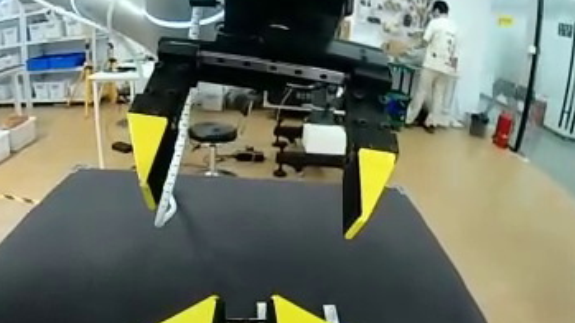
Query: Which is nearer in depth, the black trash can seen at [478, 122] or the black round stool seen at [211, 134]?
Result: The black round stool, it seems.
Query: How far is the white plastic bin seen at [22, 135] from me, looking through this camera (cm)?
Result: The white plastic bin seen at [22, 135] sits about 257.1 cm away.
